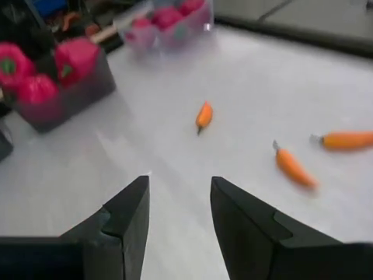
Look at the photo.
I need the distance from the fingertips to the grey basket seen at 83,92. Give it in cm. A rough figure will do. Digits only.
40
